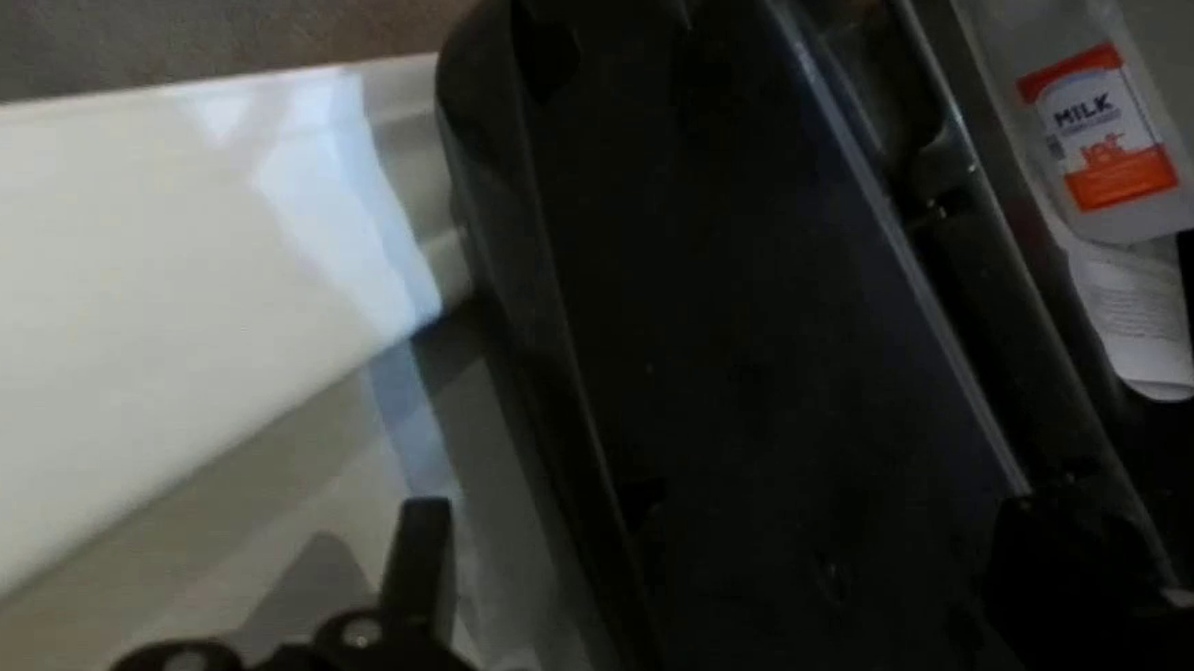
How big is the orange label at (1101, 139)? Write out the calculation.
Actual size ~ 10.0 cm
Edge pixels: (1063, 60), (1130, 199)
Apparent size = sqrt((1130 - 1063)**2 + (199 - 60)**2) = 154 px
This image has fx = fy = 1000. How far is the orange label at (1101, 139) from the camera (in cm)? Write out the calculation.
Distance = focal length * actual size / apparent size = 1000 * 10.0 / 154 = 64.9 cm
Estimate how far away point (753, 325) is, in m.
0.318
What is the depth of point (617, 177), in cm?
27.1
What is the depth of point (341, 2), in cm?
104.1
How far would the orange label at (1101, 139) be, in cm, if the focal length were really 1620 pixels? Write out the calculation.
Distance = focal length * actual size / apparent size = 1620 * 10.0 / 154 = 105.2 cm
